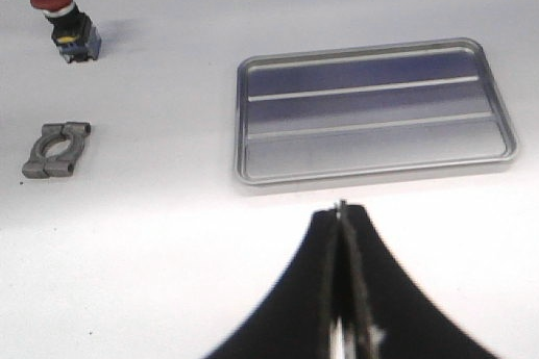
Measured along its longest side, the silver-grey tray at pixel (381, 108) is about 23.3 centimeters.
